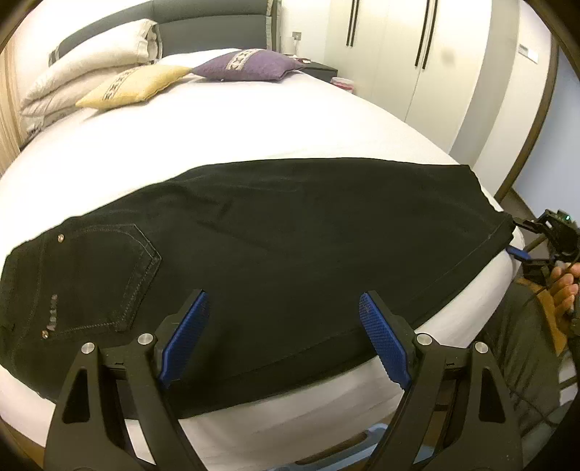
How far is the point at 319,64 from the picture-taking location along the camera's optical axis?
1779mm

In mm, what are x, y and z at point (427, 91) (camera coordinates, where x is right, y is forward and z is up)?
(931, 989, 954)

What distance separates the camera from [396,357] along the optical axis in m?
0.072

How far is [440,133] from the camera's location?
1.041 m

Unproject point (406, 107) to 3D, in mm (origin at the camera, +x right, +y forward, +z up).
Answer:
(869, 1200, 922)

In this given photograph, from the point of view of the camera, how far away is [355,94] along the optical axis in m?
1.637

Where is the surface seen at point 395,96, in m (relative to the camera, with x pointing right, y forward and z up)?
(0.825, 1.255, 1.042)

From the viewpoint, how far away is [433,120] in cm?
104.9

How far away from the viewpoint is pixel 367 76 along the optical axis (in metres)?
1.417

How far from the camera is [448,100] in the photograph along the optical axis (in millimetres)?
882

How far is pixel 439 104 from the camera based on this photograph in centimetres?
95.9

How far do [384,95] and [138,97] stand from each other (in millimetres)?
1629

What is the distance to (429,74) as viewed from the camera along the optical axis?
35.81 inches
